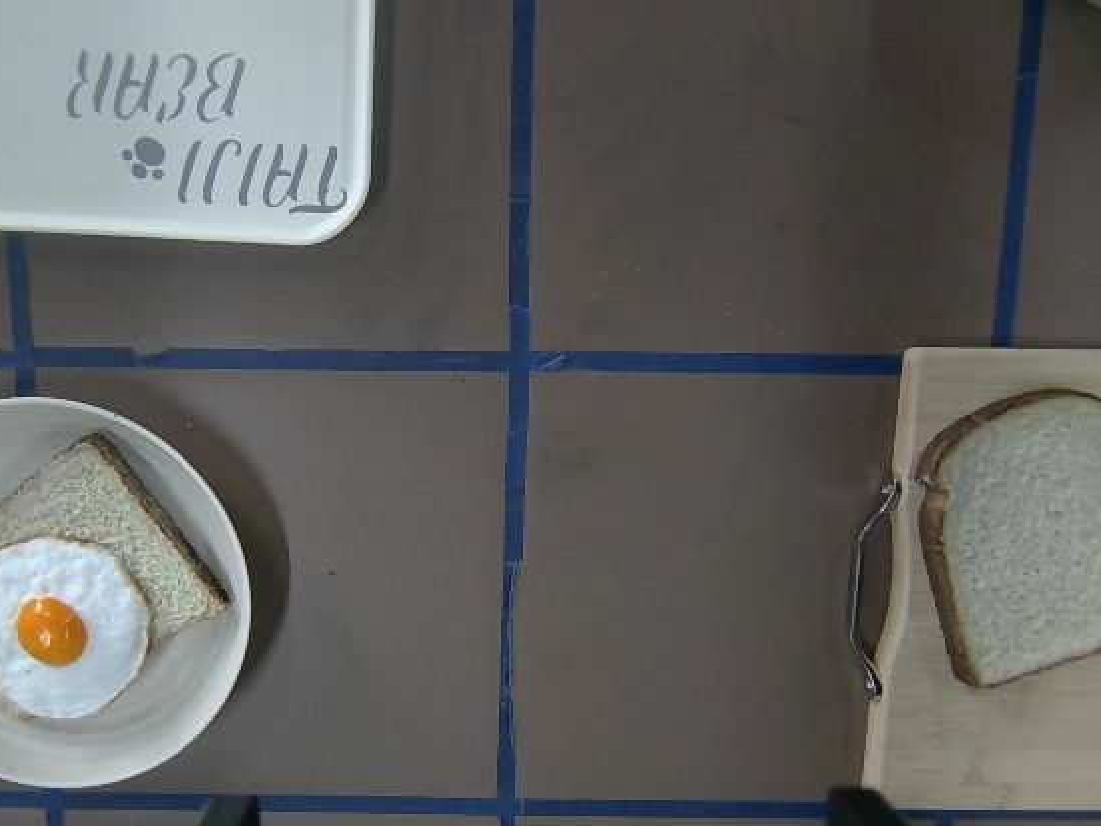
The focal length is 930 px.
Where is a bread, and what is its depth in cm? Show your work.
Location: (1012, 473)
Opposite edges: (1009, 400), (1009, 681)
Apparent span = 681 - 400 = 281 px
Actual span ≈ 13.9 cm
Depth = focal length × actual span / apparent span = 930 × 13.9 / 281 = 46.0 cm
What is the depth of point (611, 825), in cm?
49.9
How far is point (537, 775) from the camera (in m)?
0.494
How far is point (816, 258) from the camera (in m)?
0.446
